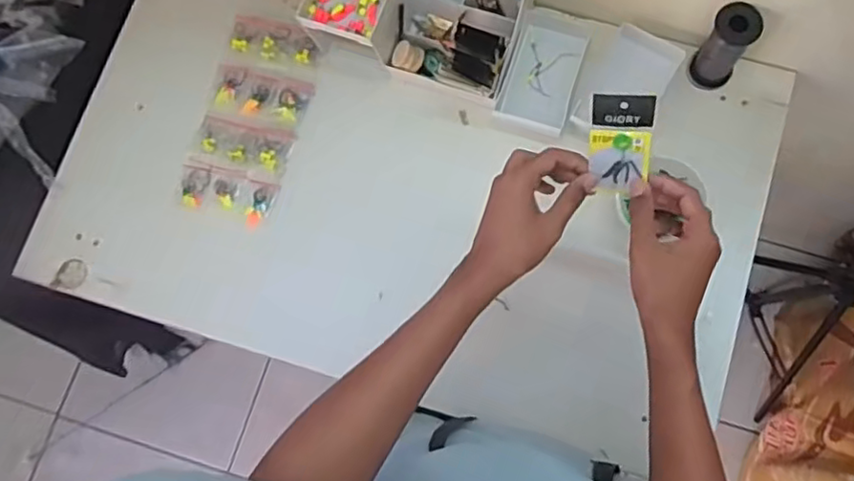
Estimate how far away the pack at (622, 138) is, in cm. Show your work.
Edge pixels: (624, 93), (615, 192)
Physical size ~ 8.1 cm
Apparent size = sqrt((624 - 615)**2 + (192 - 93)**2) = 99 px
Focal length ~ 650 px
Depth = focal length * physical size / apparent size = 650 * 8.1 / 99 = 53.2 cm
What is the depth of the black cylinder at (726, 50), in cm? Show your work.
Edge pixels: (753, 5), (694, 84)
Physical size ~ 11.0 cm
Apparent size = sqrt((753 - 694)**2 + (84 - 5)**2) = 99 px
Depth = focal length * physical size / apparent size = 650 * 11.0 / 99 = 72.2 cm
